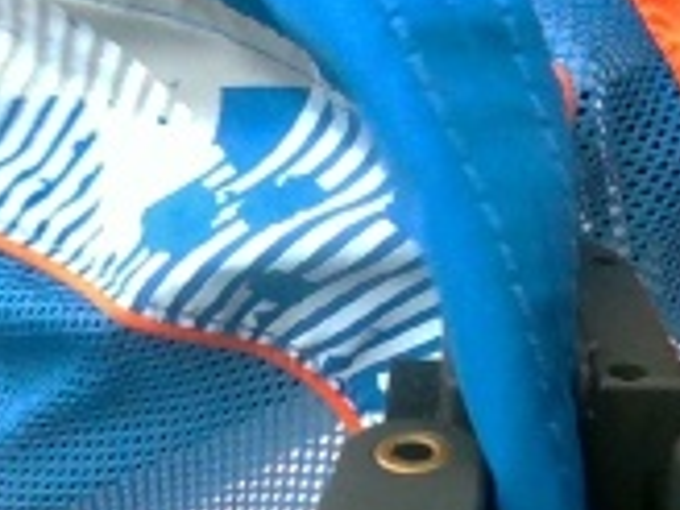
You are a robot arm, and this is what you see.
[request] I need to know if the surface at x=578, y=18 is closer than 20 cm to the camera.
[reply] yes
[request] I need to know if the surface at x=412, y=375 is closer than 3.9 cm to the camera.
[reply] no
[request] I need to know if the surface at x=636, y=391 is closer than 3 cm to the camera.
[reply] no
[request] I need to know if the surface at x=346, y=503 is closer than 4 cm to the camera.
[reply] no
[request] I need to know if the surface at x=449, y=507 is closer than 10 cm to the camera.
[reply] yes
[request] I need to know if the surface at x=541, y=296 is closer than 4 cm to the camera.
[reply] no
